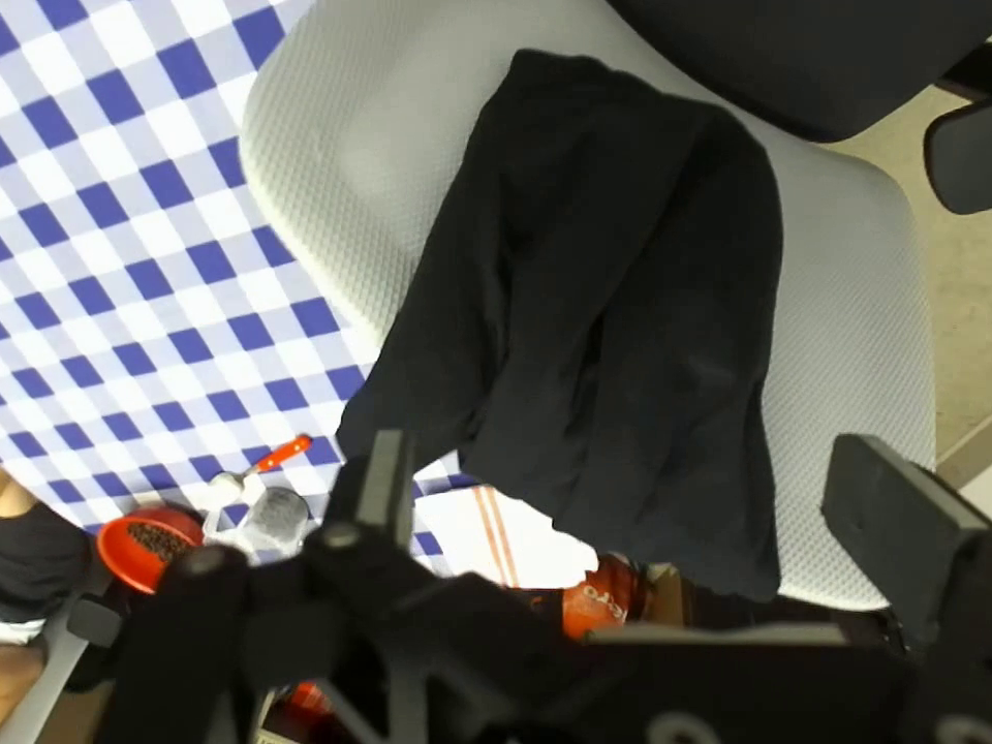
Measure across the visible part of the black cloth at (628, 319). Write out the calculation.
Real size ≈ 21.7 cm
Edge pixels: (554, 517), (709, 105)
Size in the image = sqrt((709 - 554)^2 + (517 - 105)^2) = 440 px
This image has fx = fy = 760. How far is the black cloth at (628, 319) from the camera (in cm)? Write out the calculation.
Depth = focal length * real size / size in the image = 760 * 21.7 / 440 = 37.5 cm
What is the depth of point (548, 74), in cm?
40.5
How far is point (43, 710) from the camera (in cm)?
144.5
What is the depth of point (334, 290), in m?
0.339
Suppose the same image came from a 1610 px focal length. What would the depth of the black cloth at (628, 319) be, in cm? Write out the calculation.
Depth = focal length * real size / size in the image = 1610 * 21.7 / 440 = 79.4 cm
